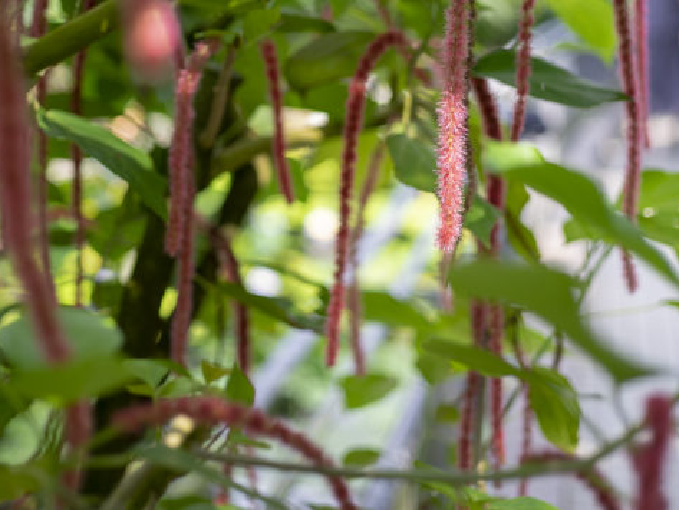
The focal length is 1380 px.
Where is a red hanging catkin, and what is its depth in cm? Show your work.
Pixel: (491, 246)
Edge pixels: (483, 79), (497, 467)
Size in pixels = √((497 − 483)² + (467 − 79)²) = 388 px
Physical size ≈ 31.8 cm
Depth = focal length × physical size ÷ size in pixels = 1380 × 31.8 ÷ 388 = 113.1 cm
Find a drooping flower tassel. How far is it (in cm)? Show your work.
Pixel: (348, 180)
Edge pixels: (325, 364), (382, 33)
Size in pixels = √((382 − 325)² + (364 − 33)²) = 336 px
Physical size ≈ 27.1 cm
Depth = focal length × physical size ÷ size in pixels = 1380 × 27.1 ÷ 336 = 111.3 cm
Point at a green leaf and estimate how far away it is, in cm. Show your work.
Pixel: (540, 300)
Edge pixels: (462, 263), (646, 369)
Size in pixels = √((646 − 462)² + (369 − 263)²) = 212 px
Physical size ≈ 10.9 cm
Depth = focal length × physical size ÷ size in pixels = 1380 × 10.9 ÷ 212 = 71.0 cm
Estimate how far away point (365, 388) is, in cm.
147.0
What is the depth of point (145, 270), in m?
1.306
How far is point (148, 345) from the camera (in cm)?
130.7
